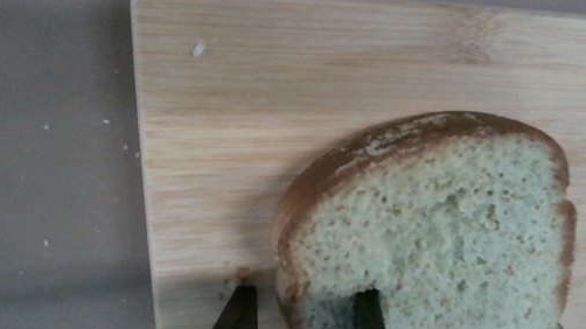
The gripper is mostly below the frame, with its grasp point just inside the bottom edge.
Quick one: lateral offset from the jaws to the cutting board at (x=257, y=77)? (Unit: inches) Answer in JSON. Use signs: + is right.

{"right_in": -0.5}

